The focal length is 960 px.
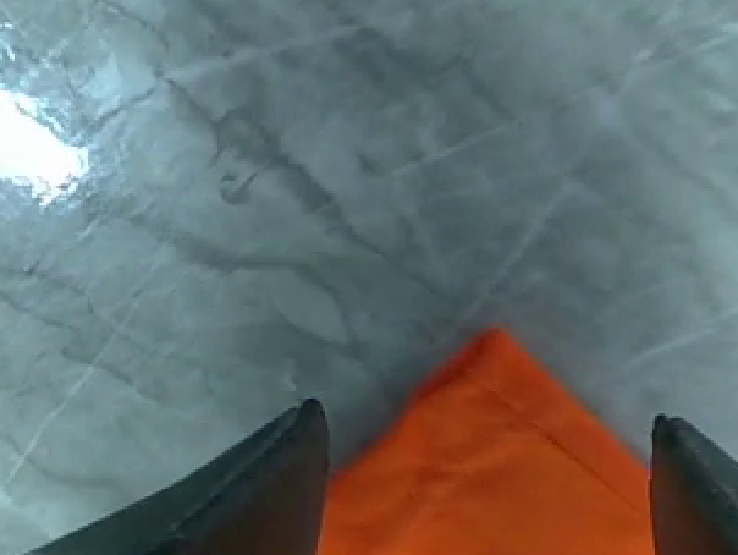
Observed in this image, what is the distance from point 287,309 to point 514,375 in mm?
40

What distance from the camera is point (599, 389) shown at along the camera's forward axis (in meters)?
0.164

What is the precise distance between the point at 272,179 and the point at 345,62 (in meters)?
0.020

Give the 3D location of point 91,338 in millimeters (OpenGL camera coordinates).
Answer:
(-42, -10, -154)

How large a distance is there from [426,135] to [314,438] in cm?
4.8

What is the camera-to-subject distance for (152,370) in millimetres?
157

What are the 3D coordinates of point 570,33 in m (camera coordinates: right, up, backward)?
(0.030, 0.036, -0.139)

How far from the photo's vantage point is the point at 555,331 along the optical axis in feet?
0.521

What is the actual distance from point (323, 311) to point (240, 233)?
0.059 feet

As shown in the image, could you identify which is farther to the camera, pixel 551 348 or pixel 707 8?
pixel 551 348

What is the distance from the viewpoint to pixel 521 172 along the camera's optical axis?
0.147m

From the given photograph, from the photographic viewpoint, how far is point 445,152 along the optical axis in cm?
14.5

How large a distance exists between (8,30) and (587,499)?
0.394 feet

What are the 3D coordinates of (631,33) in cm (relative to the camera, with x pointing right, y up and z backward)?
(3.9, 3.6, -14.0)

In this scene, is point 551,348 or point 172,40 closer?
point 172,40

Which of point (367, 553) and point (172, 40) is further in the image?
point (367, 553)

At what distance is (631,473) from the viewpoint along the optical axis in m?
0.171

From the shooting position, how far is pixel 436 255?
152mm

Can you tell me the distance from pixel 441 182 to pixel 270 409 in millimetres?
47

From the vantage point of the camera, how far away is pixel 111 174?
0.144 metres

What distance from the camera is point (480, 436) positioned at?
0.166 m
